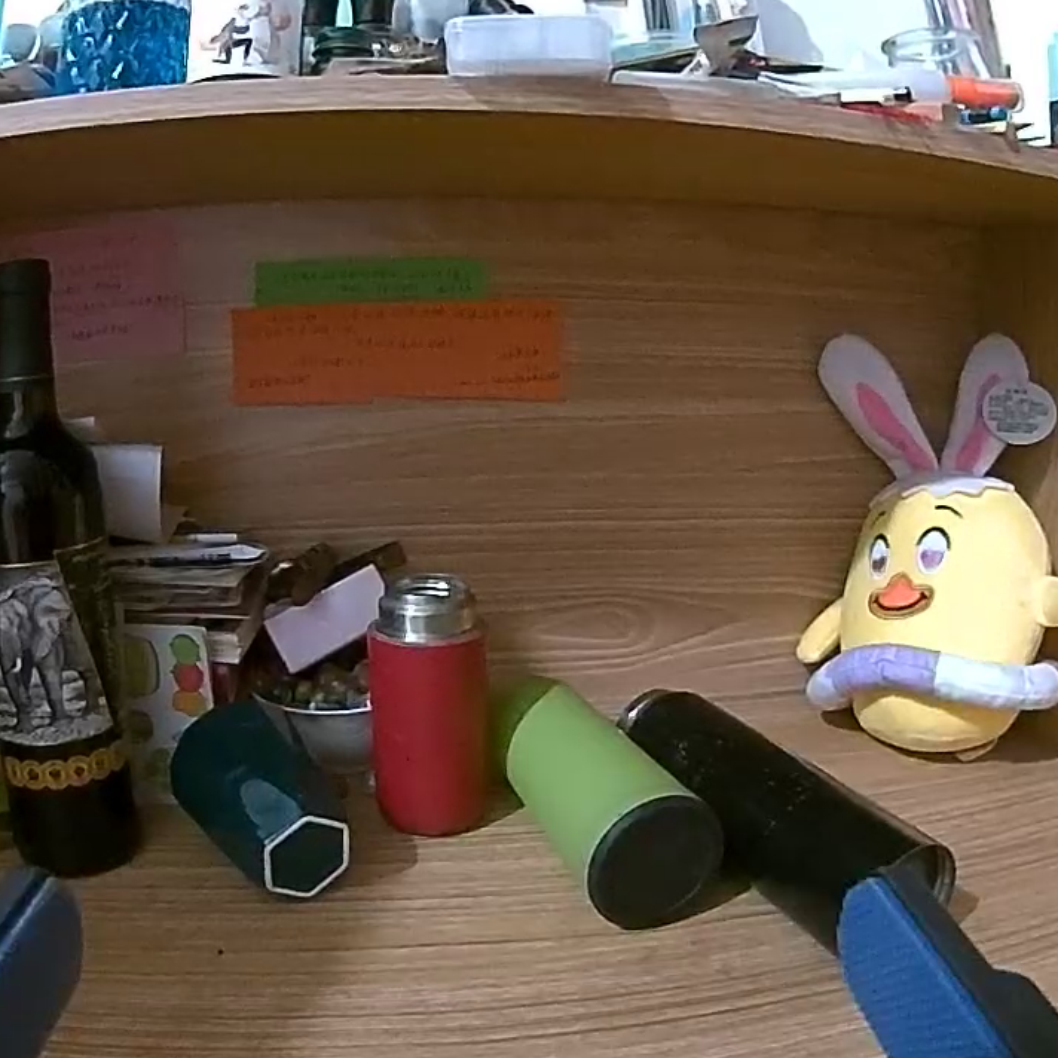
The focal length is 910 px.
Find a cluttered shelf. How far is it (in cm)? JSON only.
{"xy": [464, 115], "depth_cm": 32.8}
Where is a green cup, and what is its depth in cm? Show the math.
Location: (605, 801)
Edge pixels: (547, 839), (655, 762)
Size in pixels = sqrt((655 - 547)^2 + (839 - 762)^2) = 133 px
True size ≈ 6.1 cm
Depth = focal length * true size / size in pixels = 910 * 6.1 / 133 = 41.7 cm
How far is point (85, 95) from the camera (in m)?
0.298
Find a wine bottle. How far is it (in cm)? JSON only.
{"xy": [48, 605], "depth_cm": 37.8}
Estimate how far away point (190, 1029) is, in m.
0.320
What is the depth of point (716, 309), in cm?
56.8
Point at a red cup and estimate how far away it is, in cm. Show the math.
Location: (427, 702)
Edge pixels: (423, 575), (436, 837)
Size in pixels = sqrt((436 - 423)^2 + (837 - 575)^2) = 262 px
True size ≈ 13.6 cm
Depth = focal length * true size / size in pixels = 910 * 13.6 / 262 = 47.2 cm
